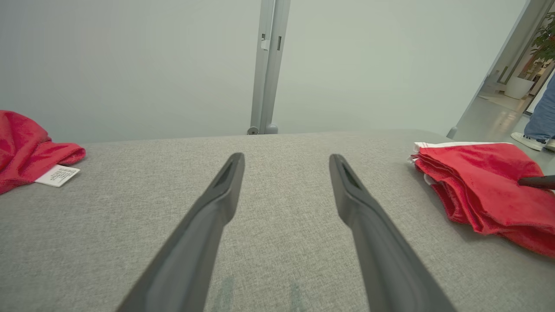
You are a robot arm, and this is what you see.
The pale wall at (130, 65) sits 48 centimeters from the camera.
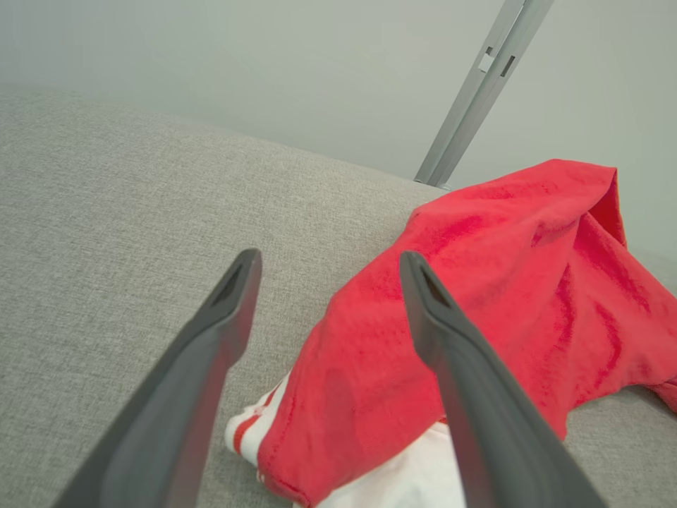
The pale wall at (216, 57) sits 56 centimeters from the camera.
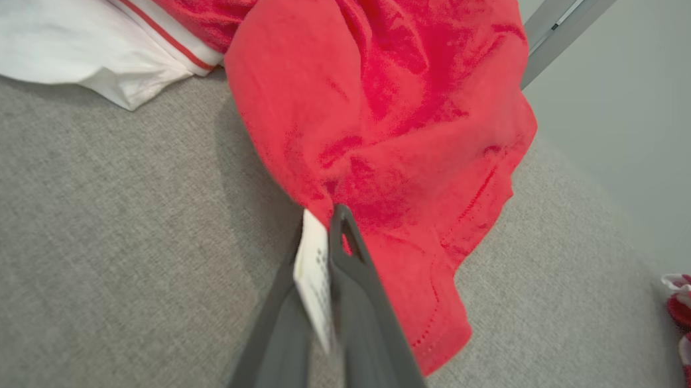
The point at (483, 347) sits 16 centimeters from the camera.
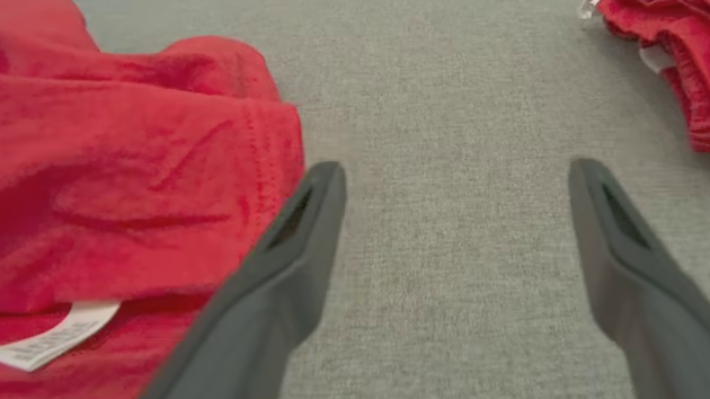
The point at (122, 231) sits 19 centimeters from the camera.
